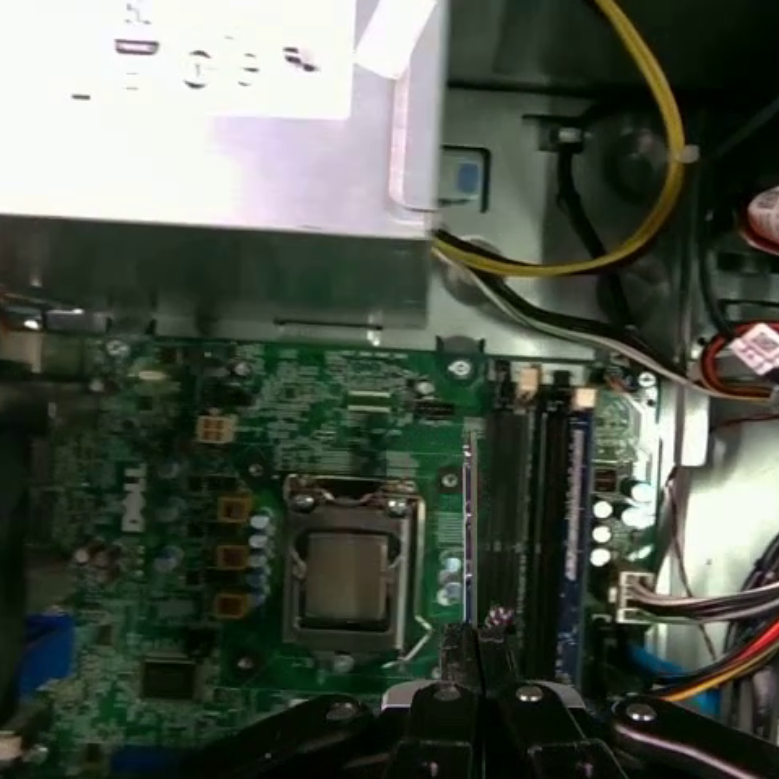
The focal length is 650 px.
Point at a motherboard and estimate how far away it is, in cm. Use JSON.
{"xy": [273, 515], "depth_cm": 24.8}
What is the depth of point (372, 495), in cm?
24.6
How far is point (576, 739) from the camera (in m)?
0.09
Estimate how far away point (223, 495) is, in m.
0.25
